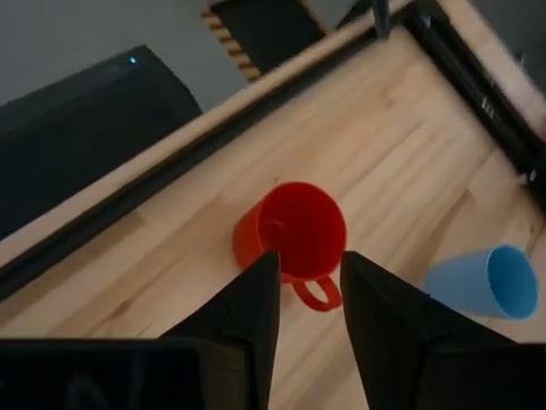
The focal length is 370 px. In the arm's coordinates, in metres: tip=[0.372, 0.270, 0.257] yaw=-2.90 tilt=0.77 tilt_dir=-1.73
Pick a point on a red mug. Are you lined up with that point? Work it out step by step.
Red mug: pixel (292, 226)
Where the gripper would land if lowered straight down: (193, 319)
Offset right in the image ≈ 0.090 m
Offset up in the image ≈ 0.093 m
Image right, in the arm's axes = (cos(yaw), sin(yaw)) = (cos(-2.90), sin(-2.90)) = (-0.971, -0.239)
Image up, in the arm's axes = (-sin(yaw), cos(yaw)) = (0.239, -0.971)
Move = offset right · image right + offset up · image up = 0.090 · (-0.971, -0.239) + 0.093 · (0.239, -0.971) = (-0.065, -0.112) m
New position = tip + move = (0.372, 0.270) + (-0.065, -0.112) = (0.307, 0.158) m
Distance to move = √((-0.065)² + (-0.112)²) = 0.129 m
Lined up (within 0.02 m)? 0.129 ≥ 0.02, so no
